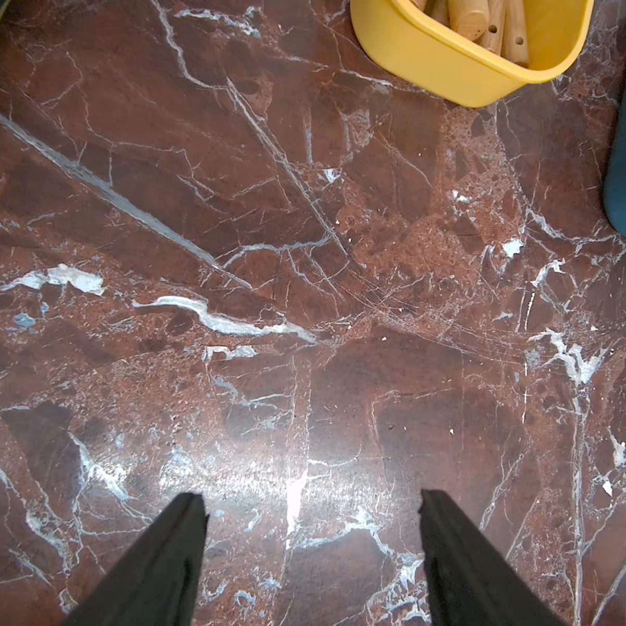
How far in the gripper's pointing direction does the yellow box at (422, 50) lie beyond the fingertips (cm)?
Roughly 21.4 cm ahead of the tips.

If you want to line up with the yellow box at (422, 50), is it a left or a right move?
Easy: right.

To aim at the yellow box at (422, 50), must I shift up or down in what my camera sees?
Up.

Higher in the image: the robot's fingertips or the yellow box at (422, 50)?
In the image, the yellow box at (422, 50) appears higher than the robot's fingertips.

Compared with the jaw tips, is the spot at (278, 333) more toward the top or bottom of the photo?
The spot at (278, 333) is closer to the top edge than the jaw tips.

